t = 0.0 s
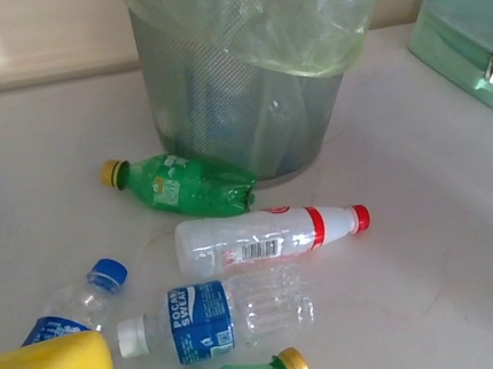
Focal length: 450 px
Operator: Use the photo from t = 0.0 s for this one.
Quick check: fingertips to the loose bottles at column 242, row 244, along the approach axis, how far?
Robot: 286 mm
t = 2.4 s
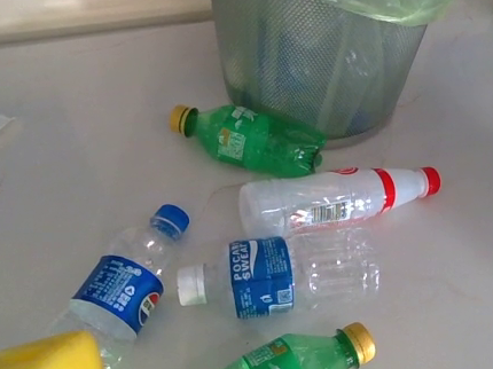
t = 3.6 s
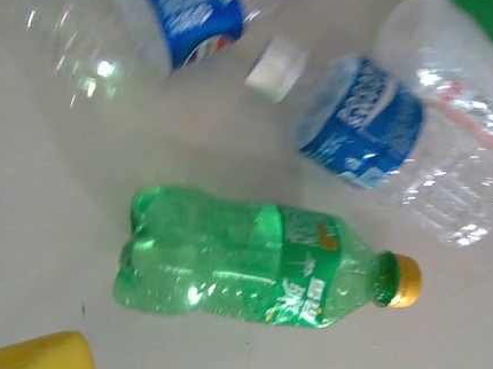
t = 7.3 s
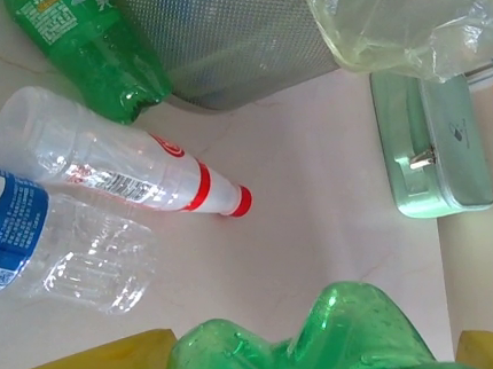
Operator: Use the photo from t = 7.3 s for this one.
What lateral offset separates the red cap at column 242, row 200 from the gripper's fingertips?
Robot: left 63 mm
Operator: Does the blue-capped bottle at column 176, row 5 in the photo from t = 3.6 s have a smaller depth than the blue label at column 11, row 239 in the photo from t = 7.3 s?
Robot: yes
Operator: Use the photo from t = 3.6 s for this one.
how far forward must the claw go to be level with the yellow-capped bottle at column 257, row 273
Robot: 98 mm
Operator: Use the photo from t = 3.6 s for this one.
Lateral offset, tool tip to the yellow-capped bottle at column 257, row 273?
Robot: left 26 mm
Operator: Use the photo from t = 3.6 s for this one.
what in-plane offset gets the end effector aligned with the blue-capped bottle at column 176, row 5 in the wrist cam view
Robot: left 60 mm; up 58 mm
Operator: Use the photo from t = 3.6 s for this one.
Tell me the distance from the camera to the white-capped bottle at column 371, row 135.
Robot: 224 mm
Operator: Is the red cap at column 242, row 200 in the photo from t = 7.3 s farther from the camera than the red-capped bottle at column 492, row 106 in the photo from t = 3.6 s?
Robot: yes
